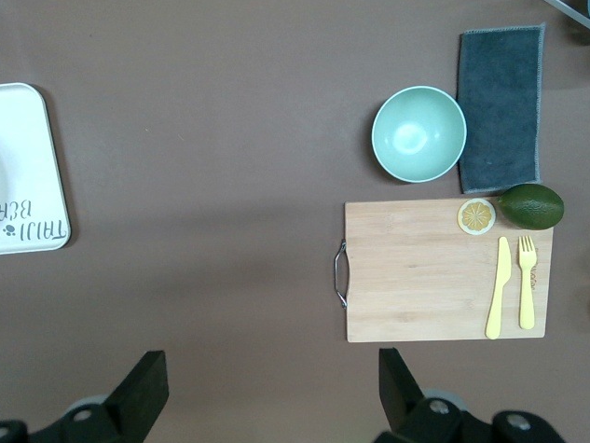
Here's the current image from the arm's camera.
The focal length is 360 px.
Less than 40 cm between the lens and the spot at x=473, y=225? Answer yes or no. no
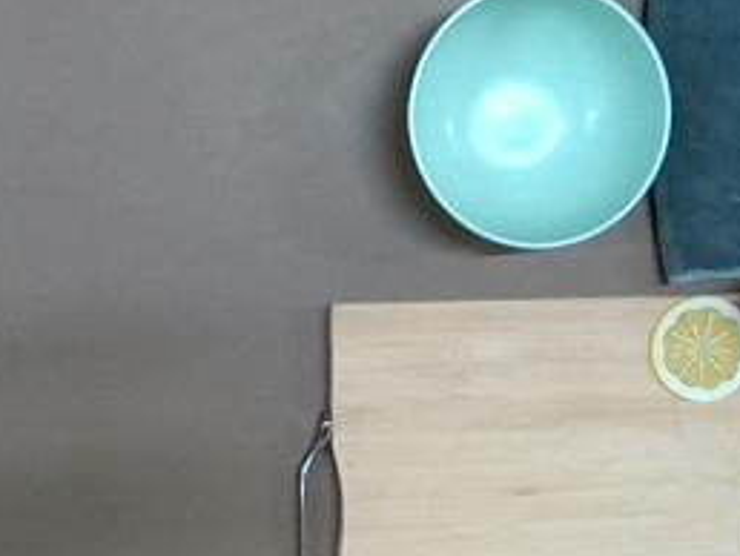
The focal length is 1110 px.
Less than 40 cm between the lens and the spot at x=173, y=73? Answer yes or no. no
